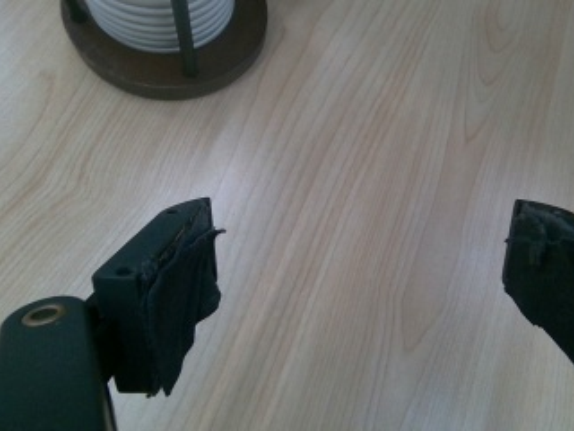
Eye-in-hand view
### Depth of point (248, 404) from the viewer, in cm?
17.0 cm

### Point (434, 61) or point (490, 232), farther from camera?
Point (434, 61)

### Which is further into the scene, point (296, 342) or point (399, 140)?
Point (399, 140)

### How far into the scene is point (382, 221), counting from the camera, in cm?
20.2 cm

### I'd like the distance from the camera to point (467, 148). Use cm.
22.2 cm

